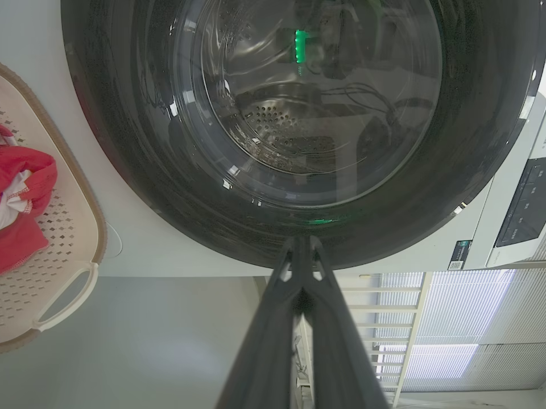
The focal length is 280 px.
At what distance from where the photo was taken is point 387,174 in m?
0.379

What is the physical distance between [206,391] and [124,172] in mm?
1071

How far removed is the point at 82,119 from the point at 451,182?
1.643 feet

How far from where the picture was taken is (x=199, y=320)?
111.1 cm

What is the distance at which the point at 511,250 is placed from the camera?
441mm

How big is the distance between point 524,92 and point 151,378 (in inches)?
40.38

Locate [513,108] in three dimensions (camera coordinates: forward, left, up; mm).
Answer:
(272, -260, 106)

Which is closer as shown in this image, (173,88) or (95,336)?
(173,88)

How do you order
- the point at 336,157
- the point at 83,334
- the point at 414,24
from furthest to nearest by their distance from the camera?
the point at 83,334, the point at 336,157, the point at 414,24

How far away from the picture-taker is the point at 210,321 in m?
1.211

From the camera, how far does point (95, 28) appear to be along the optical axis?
30.6cm

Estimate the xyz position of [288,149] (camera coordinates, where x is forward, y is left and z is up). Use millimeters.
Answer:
(422, -24, 83)

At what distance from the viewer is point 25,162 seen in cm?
36.3

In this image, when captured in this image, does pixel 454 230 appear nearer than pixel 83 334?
Yes

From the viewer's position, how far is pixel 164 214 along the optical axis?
16.62 inches

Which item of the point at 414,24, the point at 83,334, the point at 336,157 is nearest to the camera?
the point at 414,24

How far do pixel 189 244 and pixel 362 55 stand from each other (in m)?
0.400

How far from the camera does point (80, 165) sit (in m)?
0.443

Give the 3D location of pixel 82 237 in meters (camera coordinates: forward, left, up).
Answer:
(0.471, 0.306, -0.054)

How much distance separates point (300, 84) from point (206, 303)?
1044 mm

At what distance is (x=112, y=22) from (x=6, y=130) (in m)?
0.231

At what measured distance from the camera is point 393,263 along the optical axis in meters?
0.465

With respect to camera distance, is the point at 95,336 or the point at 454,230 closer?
the point at 454,230
